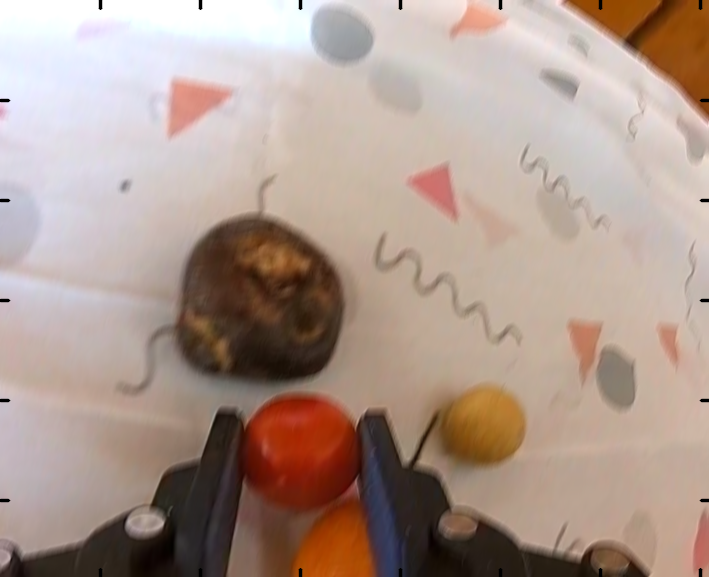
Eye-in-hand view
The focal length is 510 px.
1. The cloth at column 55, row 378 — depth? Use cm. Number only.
11.5
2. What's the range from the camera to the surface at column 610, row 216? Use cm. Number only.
26.9
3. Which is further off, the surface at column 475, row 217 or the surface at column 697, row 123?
surface at column 697, row 123
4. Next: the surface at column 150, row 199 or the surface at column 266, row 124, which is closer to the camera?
surface at column 150, row 199
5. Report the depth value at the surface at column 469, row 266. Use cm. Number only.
20.2
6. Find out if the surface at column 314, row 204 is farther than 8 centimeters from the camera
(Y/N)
Y
